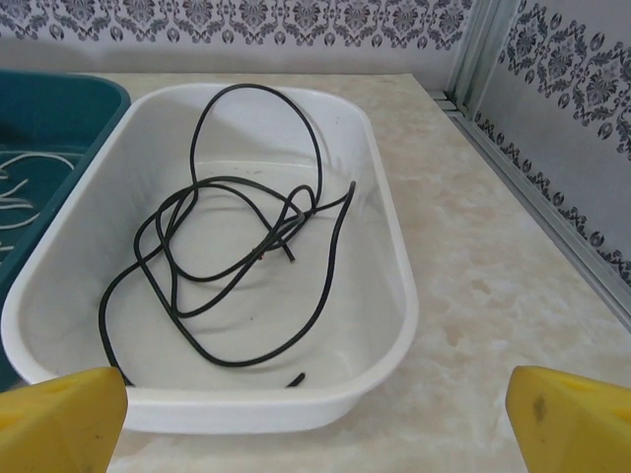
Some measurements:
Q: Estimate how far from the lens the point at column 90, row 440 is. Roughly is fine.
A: 8 cm
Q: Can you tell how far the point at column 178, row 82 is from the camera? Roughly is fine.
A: 44 cm
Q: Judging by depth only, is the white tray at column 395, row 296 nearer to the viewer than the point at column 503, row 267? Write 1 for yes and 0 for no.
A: 1
